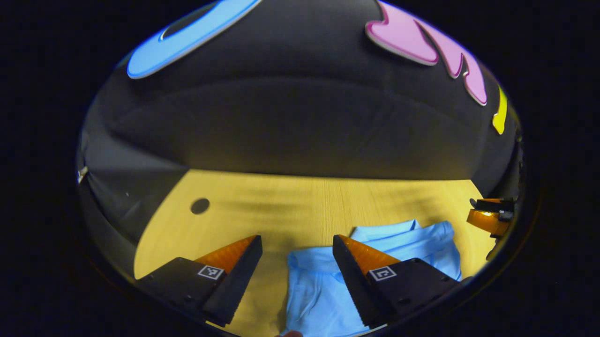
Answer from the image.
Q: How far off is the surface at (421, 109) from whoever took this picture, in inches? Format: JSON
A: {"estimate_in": 6.6}
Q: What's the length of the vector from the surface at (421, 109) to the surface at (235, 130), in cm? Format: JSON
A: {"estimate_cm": 31.2}
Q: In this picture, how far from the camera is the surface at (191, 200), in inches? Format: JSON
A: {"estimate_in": 11.6}
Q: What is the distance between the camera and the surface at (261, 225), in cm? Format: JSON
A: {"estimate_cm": 26.2}
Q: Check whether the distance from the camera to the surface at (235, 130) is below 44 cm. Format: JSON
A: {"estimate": true}
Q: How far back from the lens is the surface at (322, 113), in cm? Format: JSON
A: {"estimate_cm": 19.8}
